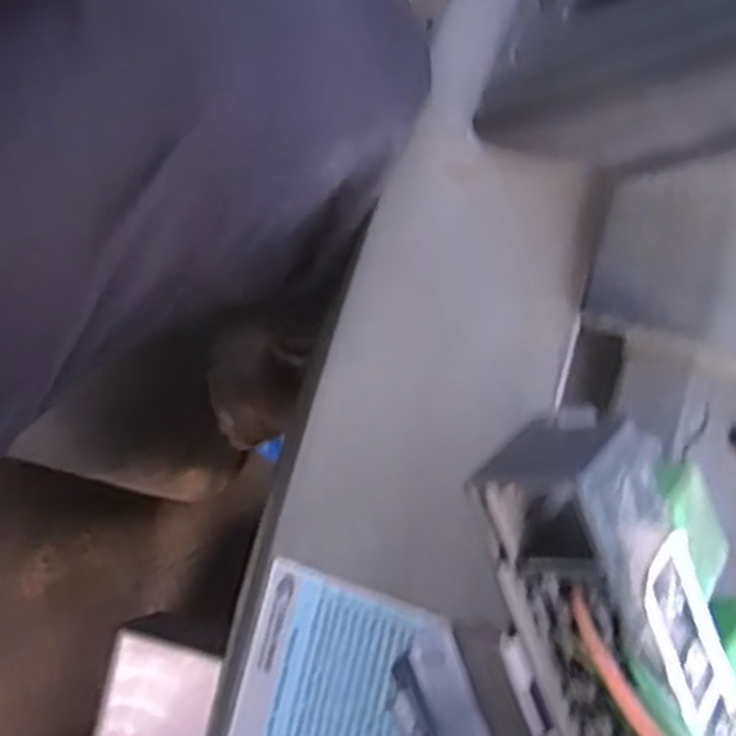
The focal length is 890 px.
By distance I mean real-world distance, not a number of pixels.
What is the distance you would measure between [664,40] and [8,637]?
61.4 centimetres

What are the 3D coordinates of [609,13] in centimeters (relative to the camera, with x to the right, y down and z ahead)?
(7.1, -10.6, 26.1)

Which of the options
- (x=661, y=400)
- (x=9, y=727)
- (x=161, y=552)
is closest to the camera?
(x=661, y=400)

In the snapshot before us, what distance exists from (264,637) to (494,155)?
176 mm

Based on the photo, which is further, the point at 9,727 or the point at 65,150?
the point at 9,727

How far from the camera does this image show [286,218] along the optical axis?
1.023 ft

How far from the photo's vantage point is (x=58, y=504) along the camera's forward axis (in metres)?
0.669

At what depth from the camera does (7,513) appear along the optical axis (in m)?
0.620

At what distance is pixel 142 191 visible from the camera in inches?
11.54

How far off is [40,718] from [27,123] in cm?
57.1

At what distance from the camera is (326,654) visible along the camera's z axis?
0.290m

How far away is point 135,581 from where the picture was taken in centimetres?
78.4

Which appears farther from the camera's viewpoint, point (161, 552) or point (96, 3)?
point (161, 552)

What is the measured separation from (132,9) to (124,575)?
586 millimetres

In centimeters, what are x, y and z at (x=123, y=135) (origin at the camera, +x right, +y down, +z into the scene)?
(-8.5, -8.0, 29.0)

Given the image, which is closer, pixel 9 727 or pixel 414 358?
pixel 414 358

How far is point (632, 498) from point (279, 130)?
16.6cm

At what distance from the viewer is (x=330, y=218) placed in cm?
32.5

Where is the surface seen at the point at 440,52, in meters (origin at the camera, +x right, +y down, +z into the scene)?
(0.026, -0.120, 0.325)

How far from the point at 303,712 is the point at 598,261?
165 millimetres

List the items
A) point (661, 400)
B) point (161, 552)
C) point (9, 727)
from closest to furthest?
point (661, 400), point (9, 727), point (161, 552)

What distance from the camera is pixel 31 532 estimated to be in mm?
650

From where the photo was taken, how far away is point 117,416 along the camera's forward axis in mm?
597
